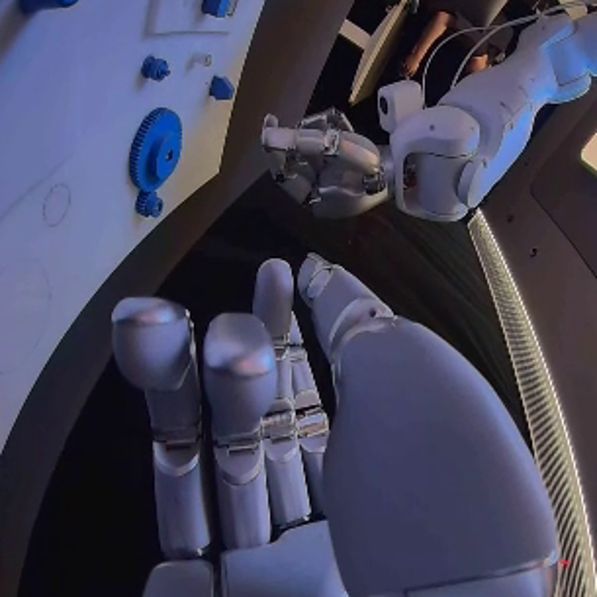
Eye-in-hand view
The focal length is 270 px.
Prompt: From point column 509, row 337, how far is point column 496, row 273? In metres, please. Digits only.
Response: 0.648

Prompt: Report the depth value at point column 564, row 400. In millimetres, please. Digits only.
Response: 879

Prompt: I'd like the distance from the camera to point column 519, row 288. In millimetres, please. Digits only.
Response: 1561

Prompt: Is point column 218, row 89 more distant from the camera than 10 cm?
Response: Yes.

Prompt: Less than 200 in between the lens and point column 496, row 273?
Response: Yes.

